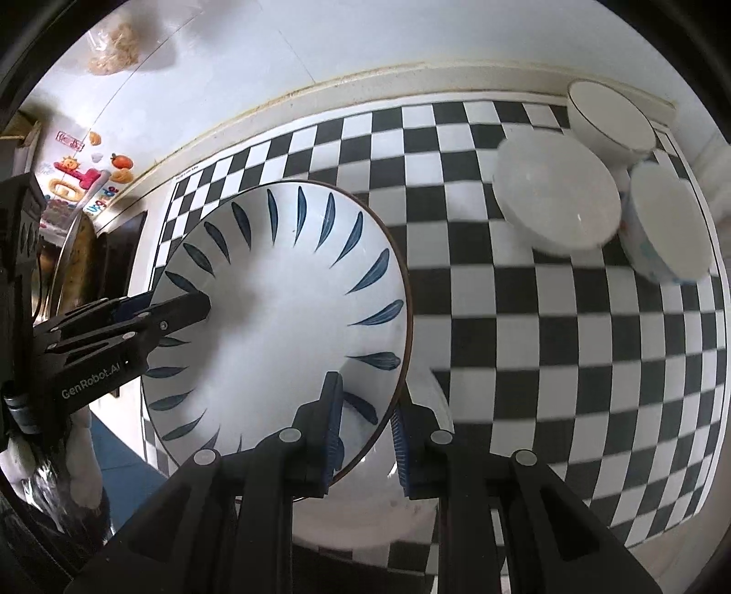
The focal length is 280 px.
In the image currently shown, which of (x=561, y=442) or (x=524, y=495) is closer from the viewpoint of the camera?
(x=524, y=495)

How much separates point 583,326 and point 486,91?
31.2 centimetres

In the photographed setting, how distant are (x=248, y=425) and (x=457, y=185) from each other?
0.933 feet

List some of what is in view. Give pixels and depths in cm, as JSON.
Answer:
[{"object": "white dish", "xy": [366, 507], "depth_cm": 24.3}]

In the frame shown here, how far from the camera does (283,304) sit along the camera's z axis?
17.4 centimetres

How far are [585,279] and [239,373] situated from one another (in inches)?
12.19

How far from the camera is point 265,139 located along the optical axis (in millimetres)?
368

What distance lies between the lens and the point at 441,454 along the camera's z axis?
0.070 metres

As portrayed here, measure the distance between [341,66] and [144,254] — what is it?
0.499m

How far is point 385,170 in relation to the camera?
11.41 inches

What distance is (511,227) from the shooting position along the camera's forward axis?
241mm

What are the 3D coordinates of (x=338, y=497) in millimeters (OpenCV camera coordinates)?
(-25, 199, 253)

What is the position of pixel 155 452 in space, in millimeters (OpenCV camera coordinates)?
(-375, 258, 362)

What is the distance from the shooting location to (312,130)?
337 mm

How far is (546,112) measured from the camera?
23.7 cm

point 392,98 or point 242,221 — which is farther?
point 392,98

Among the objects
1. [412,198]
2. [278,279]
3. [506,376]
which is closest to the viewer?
[278,279]

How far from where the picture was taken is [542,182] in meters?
0.215
